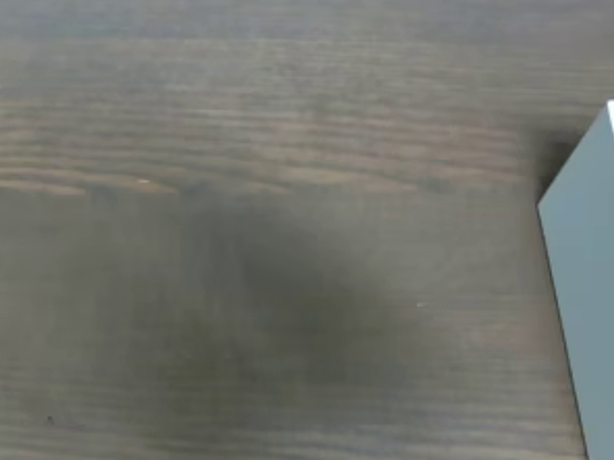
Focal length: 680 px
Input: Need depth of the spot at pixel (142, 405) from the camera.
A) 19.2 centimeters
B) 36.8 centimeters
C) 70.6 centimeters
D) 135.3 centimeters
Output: B
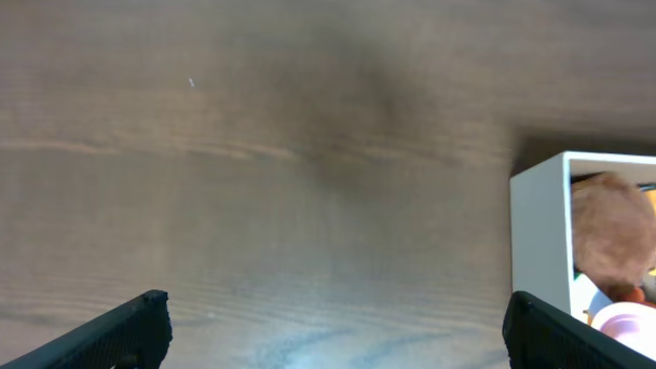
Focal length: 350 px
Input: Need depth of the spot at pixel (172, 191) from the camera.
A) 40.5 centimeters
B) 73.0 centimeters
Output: A
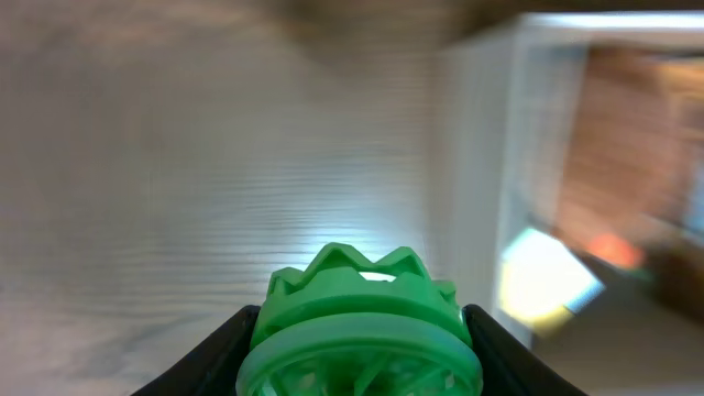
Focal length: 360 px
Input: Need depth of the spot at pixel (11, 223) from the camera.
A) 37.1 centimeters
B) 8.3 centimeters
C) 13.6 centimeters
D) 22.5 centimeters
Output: D
